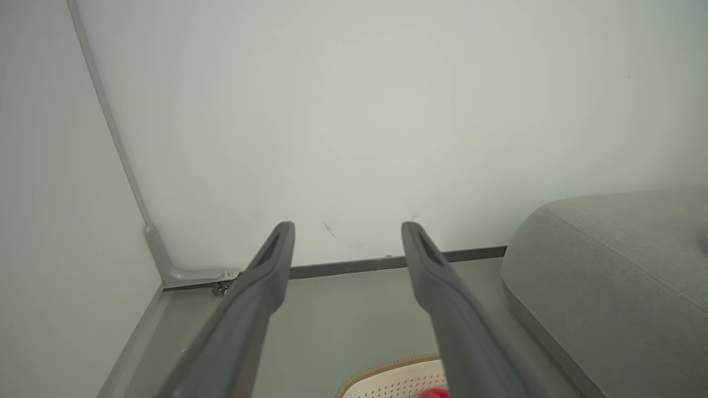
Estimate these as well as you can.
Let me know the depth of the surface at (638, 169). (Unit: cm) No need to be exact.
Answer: 89 cm from the camera.
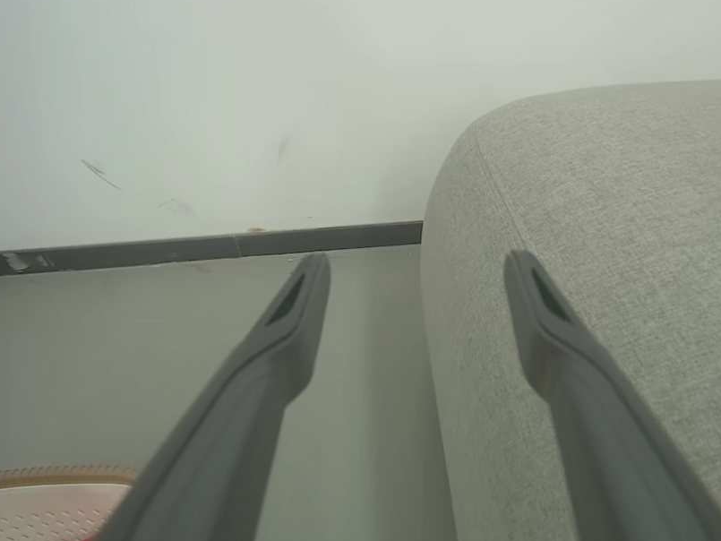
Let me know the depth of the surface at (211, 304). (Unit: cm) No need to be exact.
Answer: 69 cm from the camera.
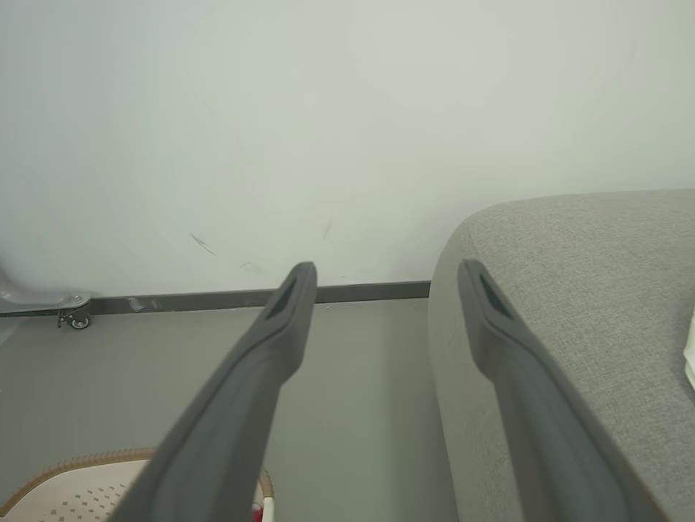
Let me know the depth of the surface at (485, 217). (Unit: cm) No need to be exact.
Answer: 42 cm from the camera.
